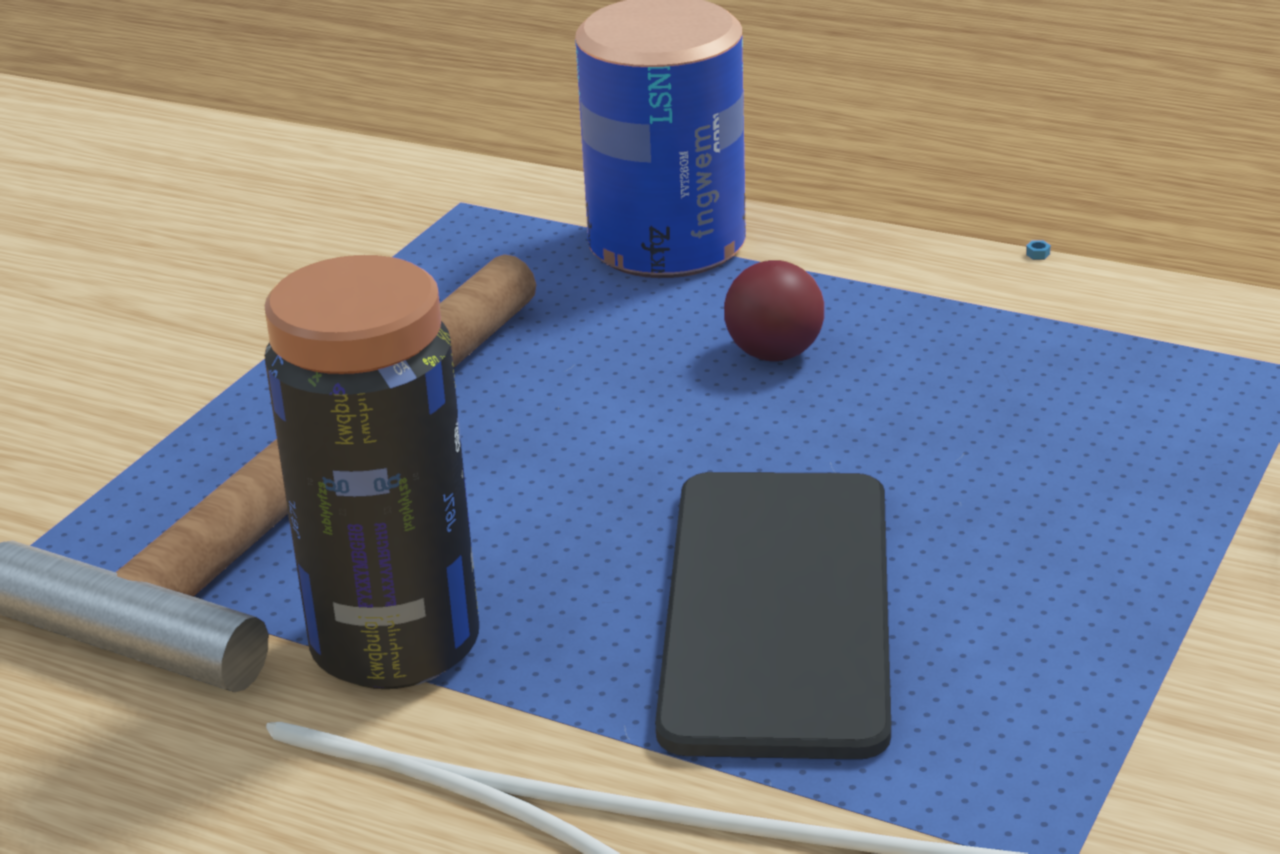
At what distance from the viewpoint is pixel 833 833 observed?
0.68 m

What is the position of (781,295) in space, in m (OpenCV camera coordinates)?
(0.059, -0.054, 0.908)

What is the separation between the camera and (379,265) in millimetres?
718

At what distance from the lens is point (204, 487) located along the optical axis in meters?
0.87

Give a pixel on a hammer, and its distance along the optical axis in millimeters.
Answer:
[208,542], 801 millimeters

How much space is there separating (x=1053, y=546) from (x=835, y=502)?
82mm

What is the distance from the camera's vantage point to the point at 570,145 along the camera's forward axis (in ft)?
9.62

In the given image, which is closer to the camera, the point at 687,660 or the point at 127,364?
the point at 687,660

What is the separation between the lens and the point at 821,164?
9.346ft

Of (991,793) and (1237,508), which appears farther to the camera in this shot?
(1237,508)

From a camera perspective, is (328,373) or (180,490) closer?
(328,373)

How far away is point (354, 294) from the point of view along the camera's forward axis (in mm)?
701

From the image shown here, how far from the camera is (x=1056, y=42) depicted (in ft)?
10.36

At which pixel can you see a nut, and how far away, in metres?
[1038, 250], 1.001 metres

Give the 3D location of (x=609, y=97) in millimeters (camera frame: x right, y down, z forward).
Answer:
(-13, -144, 959)

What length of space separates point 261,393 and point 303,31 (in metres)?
2.48

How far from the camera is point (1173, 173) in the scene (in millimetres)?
2783

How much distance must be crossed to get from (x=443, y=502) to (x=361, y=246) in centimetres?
34.4

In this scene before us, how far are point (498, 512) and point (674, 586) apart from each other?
0.304 feet
